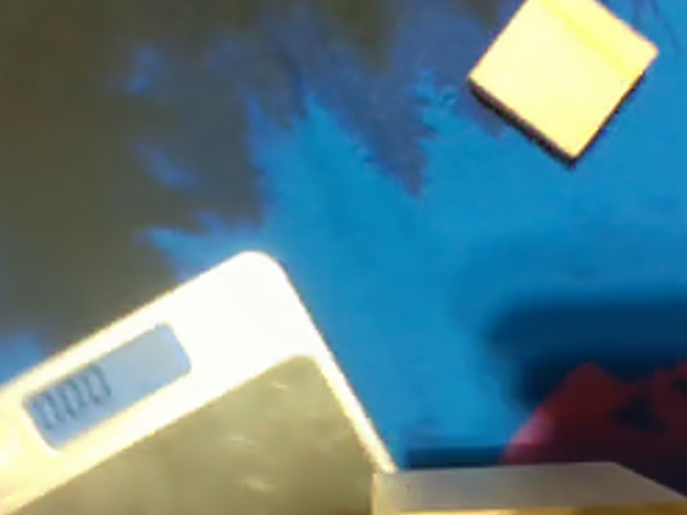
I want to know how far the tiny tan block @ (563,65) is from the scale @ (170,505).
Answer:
14.2 centimeters.
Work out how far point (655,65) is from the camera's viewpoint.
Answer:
30.8 centimeters.
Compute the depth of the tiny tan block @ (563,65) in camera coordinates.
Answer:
28.0 centimeters.
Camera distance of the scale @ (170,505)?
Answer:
30.9 centimeters.
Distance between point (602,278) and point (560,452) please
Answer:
4.6 centimeters.
